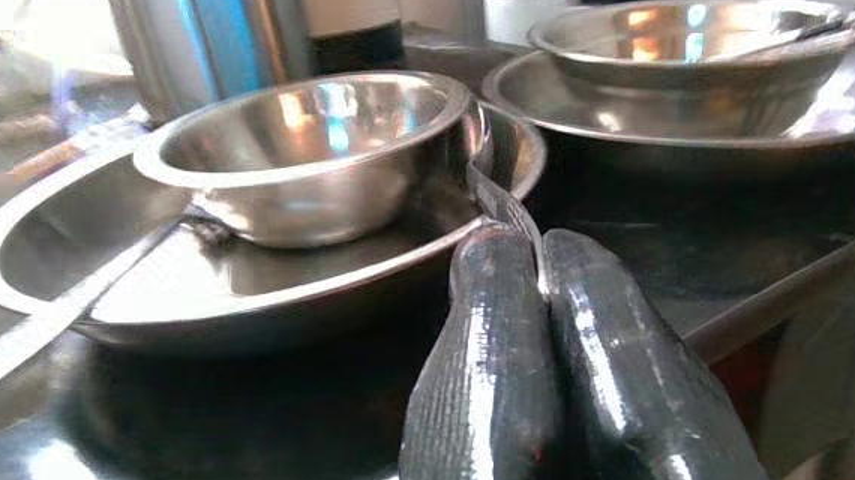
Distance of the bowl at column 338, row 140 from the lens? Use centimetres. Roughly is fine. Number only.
26
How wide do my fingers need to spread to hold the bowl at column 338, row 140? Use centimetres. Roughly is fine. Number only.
9
